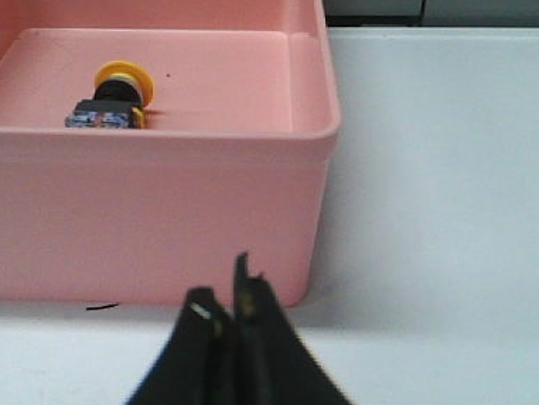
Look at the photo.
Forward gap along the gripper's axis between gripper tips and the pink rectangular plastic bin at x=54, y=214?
16.2 centimeters
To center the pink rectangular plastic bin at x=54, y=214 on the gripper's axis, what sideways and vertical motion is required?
Left by 7.2 centimeters, then down by 5.6 centimeters
